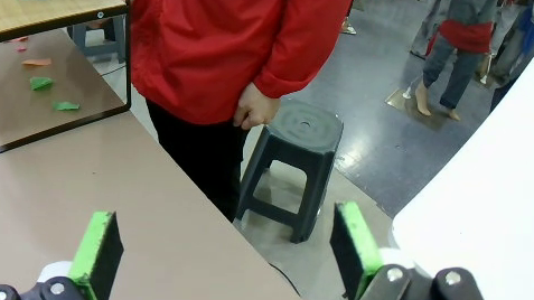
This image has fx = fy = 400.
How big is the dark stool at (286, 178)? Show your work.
Real span ~ 42.4 cm
Edges: (272, 218), (312, 105)
Span in the image = sqrt((312 - 272)**2 + (218 - 105)**2) = 120 px
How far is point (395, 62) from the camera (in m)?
2.727
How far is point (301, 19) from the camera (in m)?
0.565
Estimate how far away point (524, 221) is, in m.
0.456
